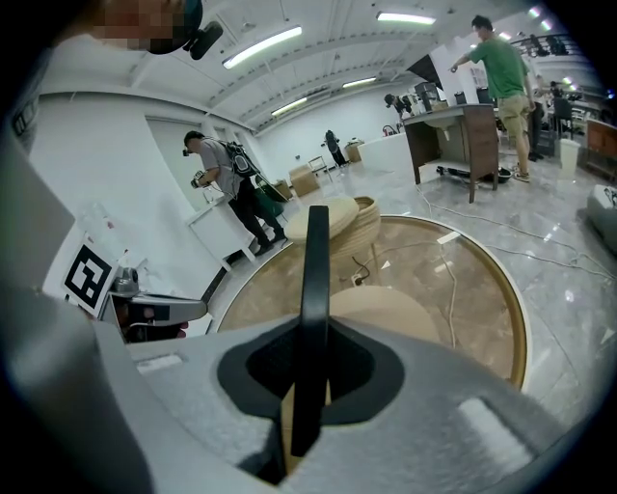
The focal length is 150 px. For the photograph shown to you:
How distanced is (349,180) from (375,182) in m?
0.867

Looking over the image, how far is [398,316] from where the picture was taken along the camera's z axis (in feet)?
1.248

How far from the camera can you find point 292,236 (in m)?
0.317

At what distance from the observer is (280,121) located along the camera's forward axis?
415.4 centimetres

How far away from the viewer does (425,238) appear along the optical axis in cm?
30.0

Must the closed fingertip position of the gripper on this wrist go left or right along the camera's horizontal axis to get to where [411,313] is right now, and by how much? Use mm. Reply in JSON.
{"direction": "right", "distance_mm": 310}

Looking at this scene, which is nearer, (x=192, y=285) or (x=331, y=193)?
(x=192, y=285)

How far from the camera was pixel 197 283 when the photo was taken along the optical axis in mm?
1291

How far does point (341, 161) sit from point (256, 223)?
4549 mm

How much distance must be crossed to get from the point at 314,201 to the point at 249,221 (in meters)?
1.478

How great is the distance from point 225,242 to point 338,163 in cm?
478.2

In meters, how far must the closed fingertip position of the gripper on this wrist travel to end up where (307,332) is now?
0.029

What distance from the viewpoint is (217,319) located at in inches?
41.75

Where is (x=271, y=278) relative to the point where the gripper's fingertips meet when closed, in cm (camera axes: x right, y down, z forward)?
(-12.5, 6.3, 35.2)

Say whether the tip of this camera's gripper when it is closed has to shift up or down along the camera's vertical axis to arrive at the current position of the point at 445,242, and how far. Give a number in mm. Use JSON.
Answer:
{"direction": "up", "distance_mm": 53}

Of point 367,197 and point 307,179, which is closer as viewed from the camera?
point 367,197

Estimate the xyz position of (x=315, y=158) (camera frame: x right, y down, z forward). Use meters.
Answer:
(0.096, -2.205, 3.515)

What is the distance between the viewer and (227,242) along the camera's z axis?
5.069ft

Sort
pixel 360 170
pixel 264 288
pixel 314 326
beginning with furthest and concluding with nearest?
pixel 360 170, pixel 264 288, pixel 314 326

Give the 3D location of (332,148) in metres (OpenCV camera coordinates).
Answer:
(0.685, -3.238, 4.456)

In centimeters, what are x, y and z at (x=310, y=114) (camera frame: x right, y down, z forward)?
(-4.0, -441.1, 405.4)

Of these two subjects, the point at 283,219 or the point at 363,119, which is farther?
the point at 363,119

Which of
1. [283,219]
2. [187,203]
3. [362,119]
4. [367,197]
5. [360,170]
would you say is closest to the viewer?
[367,197]

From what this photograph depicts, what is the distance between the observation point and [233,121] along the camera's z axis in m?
3.041

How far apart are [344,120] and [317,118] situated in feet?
3.117

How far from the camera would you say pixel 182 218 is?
1.340 metres

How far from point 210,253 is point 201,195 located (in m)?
0.981
